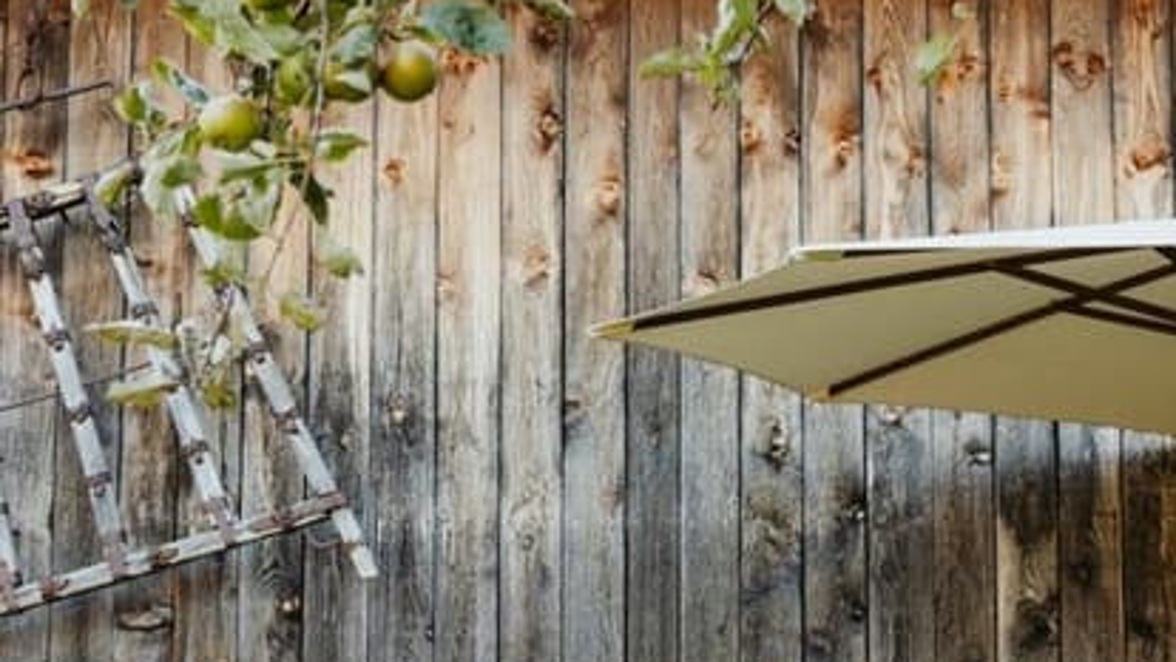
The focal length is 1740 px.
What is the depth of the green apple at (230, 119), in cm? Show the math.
Edges: (197, 123), (263, 123)
Real size ≈ 5.1 cm
Apparent size = 263 − 197 = 66 px
Distance from the camera = focal length × real size ÷ apparent size = 1740 × 5.1 ÷ 66 = 134.5 cm
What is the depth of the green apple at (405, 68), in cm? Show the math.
Edges: (378, 73), (440, 73)
Real size ≈ 4.9 cm
Apparent size = 440 − 378 = 62 px
Distance from the camera = focal length × real size ÷ apparent size = 1740 × 4.9 ÷ 62 = 137.5 cm
